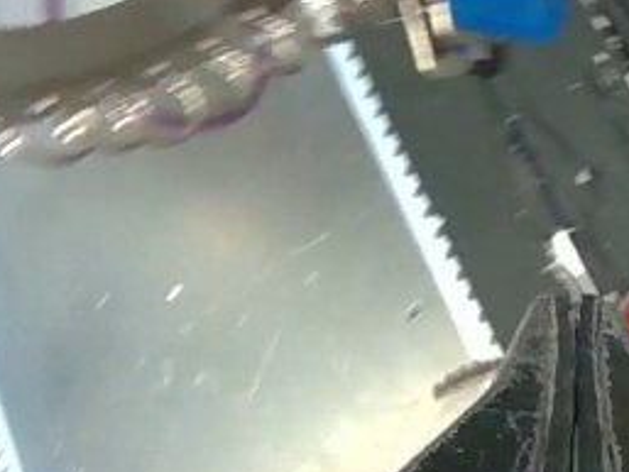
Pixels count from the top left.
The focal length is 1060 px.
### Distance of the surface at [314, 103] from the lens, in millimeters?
523 millimeters

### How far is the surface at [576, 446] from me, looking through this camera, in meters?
0.094 meters

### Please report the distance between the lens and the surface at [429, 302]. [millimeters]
470 millimeters

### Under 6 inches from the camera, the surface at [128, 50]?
Nope

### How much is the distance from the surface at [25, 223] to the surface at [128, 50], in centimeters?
49.8 centimeters

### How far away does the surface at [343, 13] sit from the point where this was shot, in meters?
0.217 meters

